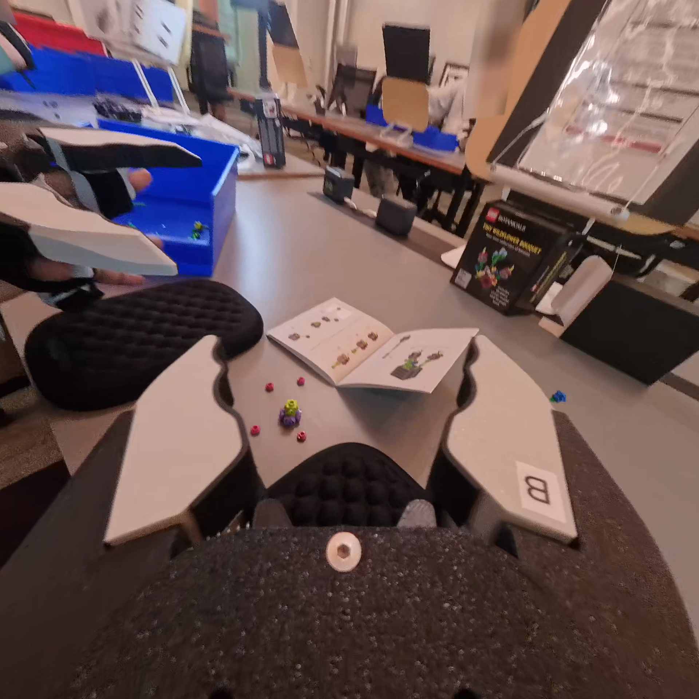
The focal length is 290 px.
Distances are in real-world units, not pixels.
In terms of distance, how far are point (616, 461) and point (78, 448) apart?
0.45 metres

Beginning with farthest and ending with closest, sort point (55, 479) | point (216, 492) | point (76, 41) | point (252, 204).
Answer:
point (76, 41) > point (252, 204) > point (55, 479) > point (216, 492)

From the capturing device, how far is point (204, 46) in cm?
323.8

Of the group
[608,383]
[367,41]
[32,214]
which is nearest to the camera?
[32,214]

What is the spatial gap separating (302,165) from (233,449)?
39.23 inches

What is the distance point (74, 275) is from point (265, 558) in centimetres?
19.4

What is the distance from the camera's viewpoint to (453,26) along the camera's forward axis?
365.5cm

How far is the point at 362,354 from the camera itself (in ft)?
1.05

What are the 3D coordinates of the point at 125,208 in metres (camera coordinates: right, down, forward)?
(-0.174, -0.109, 0.228)

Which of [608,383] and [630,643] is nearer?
[630,643]

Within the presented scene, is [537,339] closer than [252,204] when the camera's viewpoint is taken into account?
Yes

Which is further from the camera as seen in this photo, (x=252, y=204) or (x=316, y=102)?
(x=316, y=102)

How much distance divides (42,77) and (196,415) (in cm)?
153.9

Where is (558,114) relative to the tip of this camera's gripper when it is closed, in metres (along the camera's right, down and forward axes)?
(0.309, -0.336, 0.286)

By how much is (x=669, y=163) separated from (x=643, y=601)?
0.56m

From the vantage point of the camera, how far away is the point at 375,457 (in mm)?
220

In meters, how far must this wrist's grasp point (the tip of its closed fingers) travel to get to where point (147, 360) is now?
0.19

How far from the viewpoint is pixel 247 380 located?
0.27 metres

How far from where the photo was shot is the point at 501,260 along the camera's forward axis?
1.420 ft

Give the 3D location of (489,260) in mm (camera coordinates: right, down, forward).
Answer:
(213, -134, 445)

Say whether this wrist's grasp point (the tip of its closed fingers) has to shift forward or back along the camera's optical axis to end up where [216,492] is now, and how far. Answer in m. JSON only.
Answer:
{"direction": "back", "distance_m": 0.080}

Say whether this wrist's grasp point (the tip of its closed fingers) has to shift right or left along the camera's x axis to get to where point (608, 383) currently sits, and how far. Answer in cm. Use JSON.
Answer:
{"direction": "right", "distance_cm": 33.5}

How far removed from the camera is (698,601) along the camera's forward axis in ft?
0.67

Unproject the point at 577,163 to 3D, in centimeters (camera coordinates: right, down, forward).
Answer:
(33.1, -27.0, 42.6)

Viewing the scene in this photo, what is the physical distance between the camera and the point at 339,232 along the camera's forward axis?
57.5 centimetres

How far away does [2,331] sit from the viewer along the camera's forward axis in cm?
30.4

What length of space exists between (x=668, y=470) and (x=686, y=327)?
171 millimetres
